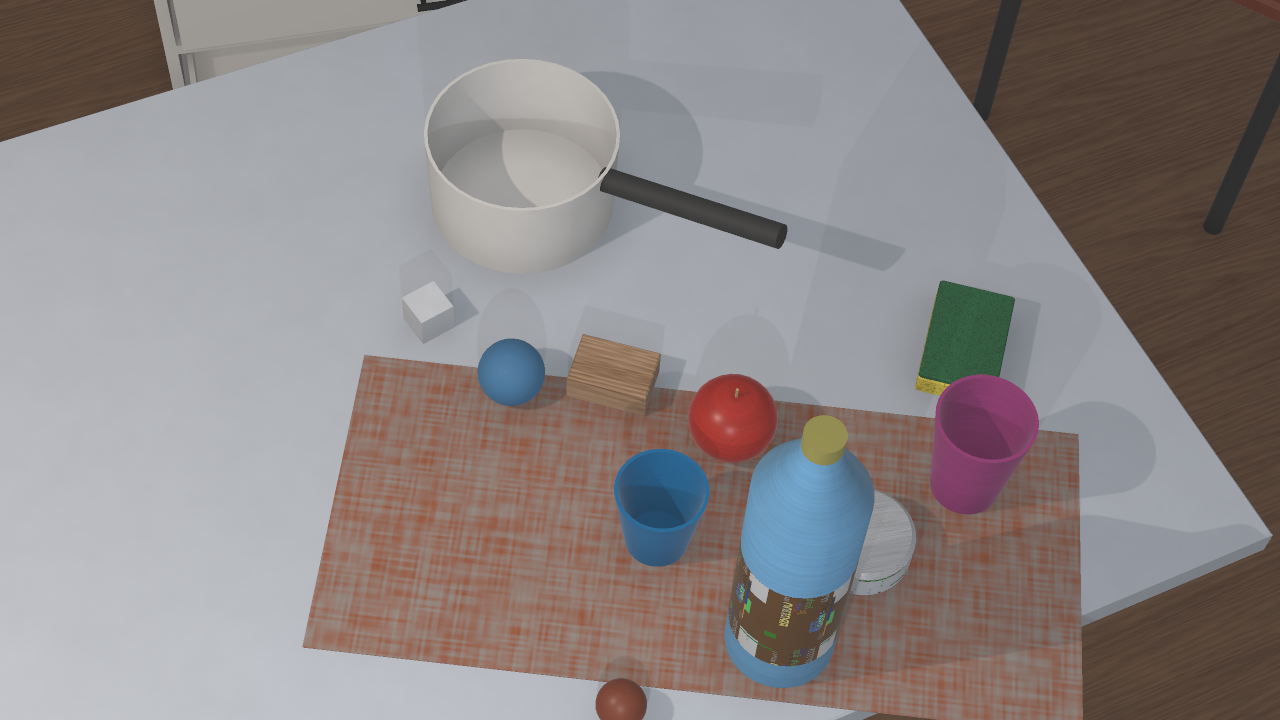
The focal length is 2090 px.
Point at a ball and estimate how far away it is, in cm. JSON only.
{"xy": [621, 700], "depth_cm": 158.4}
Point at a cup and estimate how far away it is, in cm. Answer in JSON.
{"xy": [660, 504], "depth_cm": 170.9}
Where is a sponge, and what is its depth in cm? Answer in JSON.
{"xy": [964, 336], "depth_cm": 179.7}
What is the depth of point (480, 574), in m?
1.681
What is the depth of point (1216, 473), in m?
1.764
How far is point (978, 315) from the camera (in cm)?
181.0
